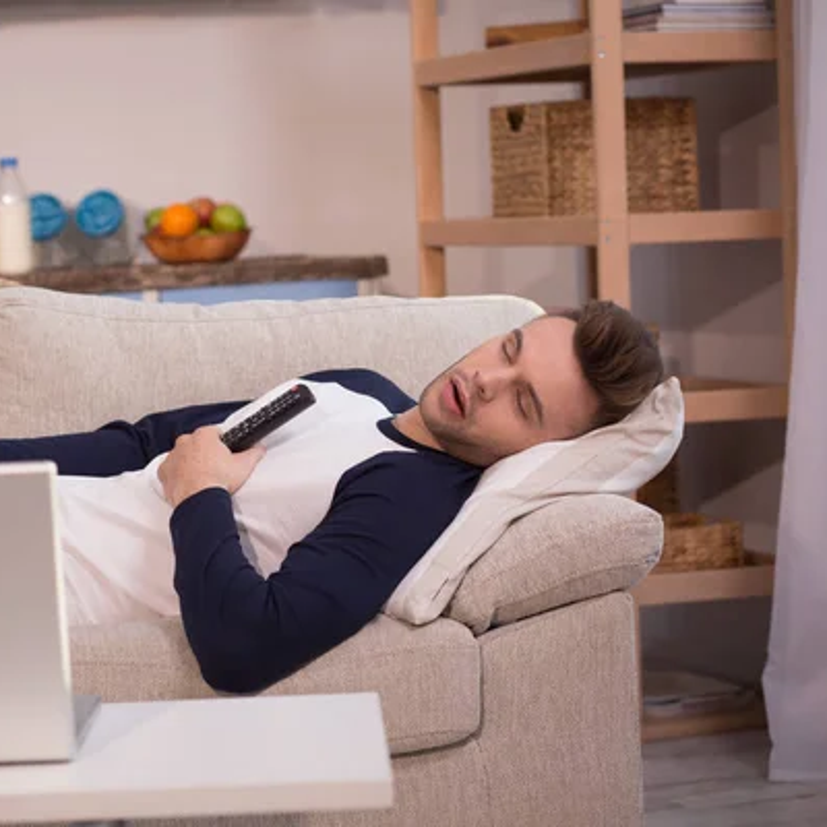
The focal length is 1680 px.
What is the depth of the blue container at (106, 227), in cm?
413.3
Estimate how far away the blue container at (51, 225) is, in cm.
411.7
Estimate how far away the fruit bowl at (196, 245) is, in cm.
394.1
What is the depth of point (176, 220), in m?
3.91
